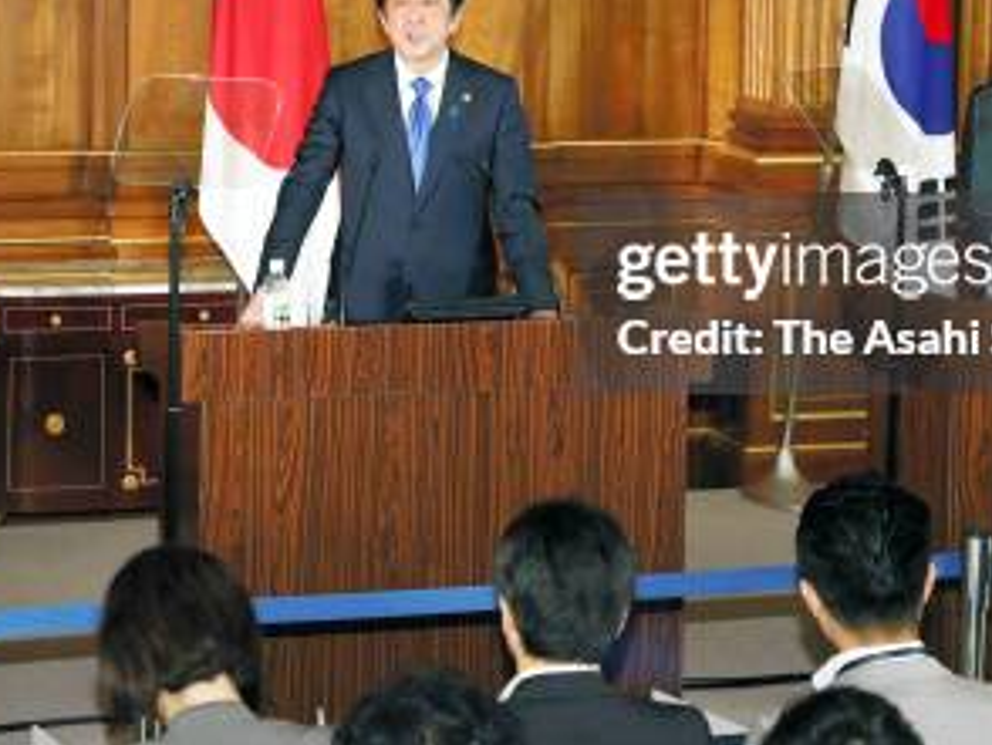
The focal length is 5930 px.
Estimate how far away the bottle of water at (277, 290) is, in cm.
1210.2
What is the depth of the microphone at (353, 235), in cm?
1328.1
